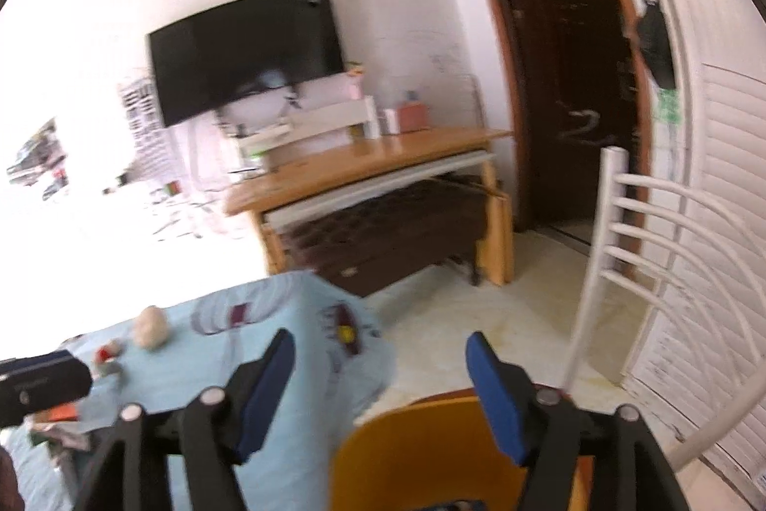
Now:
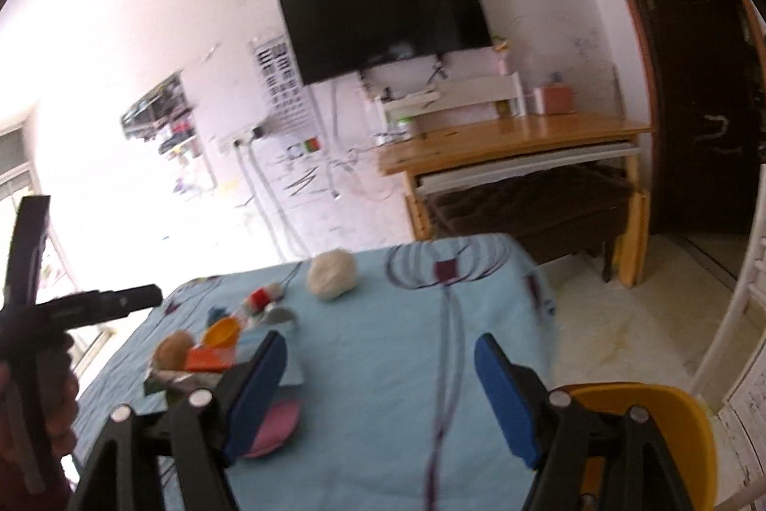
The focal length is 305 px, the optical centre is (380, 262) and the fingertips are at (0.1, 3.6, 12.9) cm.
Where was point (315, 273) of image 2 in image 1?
[138, 328]
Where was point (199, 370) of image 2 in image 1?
[59, 420]
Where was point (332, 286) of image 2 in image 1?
[150, 339]
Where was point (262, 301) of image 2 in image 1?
[105, 357]
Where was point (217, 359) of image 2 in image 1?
[69, 409]
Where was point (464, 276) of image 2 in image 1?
[249, 318]
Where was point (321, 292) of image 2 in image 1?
[144, 344]
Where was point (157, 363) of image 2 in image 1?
[35, 417]
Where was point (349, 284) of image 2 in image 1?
[163, 335]
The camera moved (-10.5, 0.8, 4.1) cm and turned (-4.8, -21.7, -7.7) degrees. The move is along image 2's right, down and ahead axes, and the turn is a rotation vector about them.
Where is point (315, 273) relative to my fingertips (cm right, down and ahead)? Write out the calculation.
Same point in image 1: (138, 328)
Lens distortion: too large to triangulate
Depth by eye ≈ 32.5 cm
Right of the camera = (x - centre x) × depth / focal length = (315 - 380) × 32.5 / 305 = -6.9 cm
Down from the camera = (y - centre y) × depth / focal length = (273 - 262) × 32.5 / 305 = 1.2 cm
Offset = (right, down, depth) - fingertips = (-6.9, 1.2, 32.5) - (0.1, 3.6, 12.9) = (-7.0, -2.4, 19.6) cm
Would closing now pinch that exact spot? no
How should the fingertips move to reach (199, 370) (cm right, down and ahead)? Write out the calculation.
Same point in image 1: (59, 420)
Lens distortion: too large to triangulate
Depth by eye ≈ 21.3 cm
Right of the camera ≈ -15.3 cm
Down from the camera ≈ 9.1 cm
Offset = (right, down, depth) - fingertips = (-15.3, 9.1, 21.3) - (0.1, 3.6, 12.9) = (-15.4, 5.5, 8.4) cm
Would closing now pinch that exact spot? no
